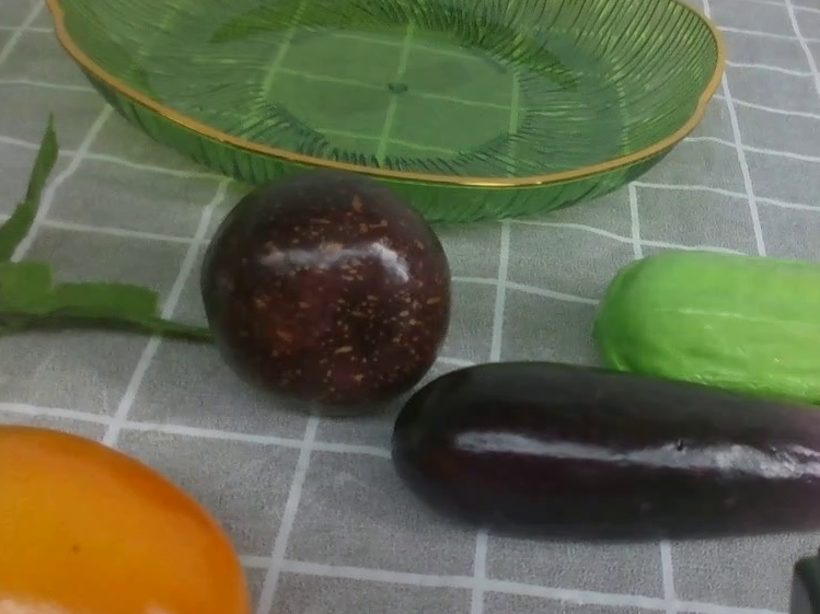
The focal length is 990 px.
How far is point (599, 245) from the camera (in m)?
0.355
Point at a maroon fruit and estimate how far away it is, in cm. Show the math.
Location: (326, 290)
Edges: (212, 237), (442, 342)
Span in pixels = √((442 − 212)² + (342 − 237)²) = 253 px
Real span ≈ 6.2 cm
Depth = focal length × real span ÷ span in pixels = 990 × 6.2 ÷ 253 = 24.3 cm
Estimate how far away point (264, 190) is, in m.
0.247
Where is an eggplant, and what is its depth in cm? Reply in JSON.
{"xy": [660, 454], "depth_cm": 24.1}
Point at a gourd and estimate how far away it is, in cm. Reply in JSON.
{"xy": [803, 334], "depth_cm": 27.2}
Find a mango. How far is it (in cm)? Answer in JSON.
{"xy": [15, 591], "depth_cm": 16.0}
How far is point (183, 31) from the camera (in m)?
0.402
